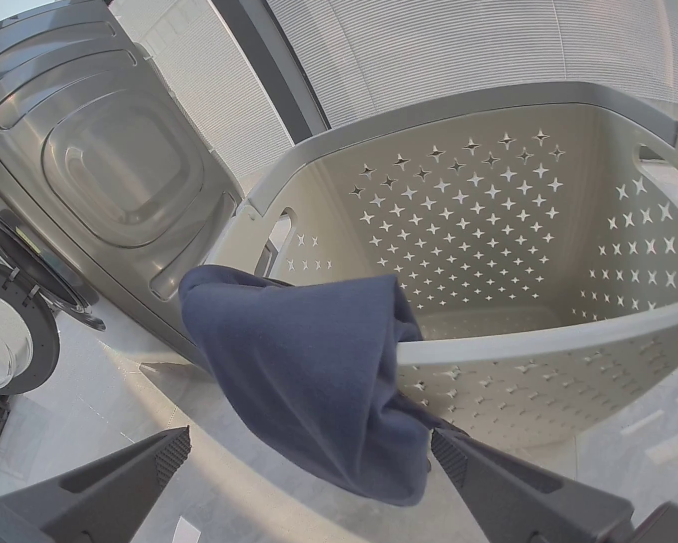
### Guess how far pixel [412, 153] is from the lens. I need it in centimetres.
28.2

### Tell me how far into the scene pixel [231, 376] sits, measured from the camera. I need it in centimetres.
11.8

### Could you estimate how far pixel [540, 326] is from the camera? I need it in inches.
14.7

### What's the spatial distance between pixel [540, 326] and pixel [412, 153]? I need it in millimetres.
347

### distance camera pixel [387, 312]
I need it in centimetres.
10.2

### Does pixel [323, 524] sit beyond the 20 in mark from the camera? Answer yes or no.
No.

